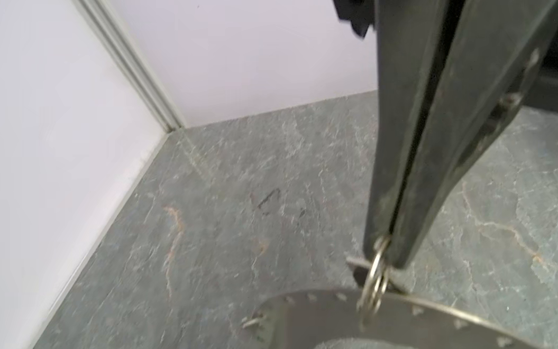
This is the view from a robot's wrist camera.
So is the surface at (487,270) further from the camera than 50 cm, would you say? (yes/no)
No.
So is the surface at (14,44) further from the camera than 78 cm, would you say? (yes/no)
No.
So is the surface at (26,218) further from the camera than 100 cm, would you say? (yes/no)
No.
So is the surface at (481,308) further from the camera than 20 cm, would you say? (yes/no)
Yes.
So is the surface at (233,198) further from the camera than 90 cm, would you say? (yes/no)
No.
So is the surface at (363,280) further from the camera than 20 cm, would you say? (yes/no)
No.
